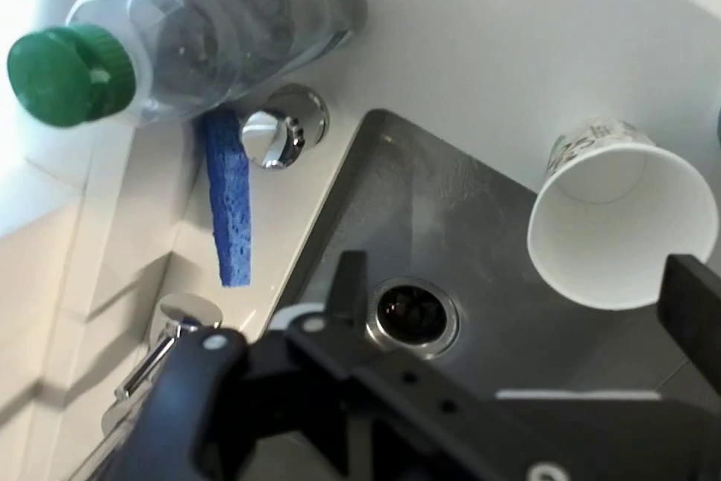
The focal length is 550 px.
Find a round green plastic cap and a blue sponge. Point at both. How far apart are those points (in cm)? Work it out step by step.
Round green plastic cap: pixel (72, 76), depth ≈ 16.3 cm
Blue sponge: pixel (228, 164), depth ≈ 35.4 cm
Difference in the image plane ≈ 1.9 cm
Depth difference = 35.4 − 16.3 = 19.1 cm
Distance = √(difference in the image plane² + depth difference²) = √(1.9² + 19.1²) = 19.2 cm
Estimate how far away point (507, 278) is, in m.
0.63
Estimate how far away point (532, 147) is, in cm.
37.6
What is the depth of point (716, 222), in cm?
25.5
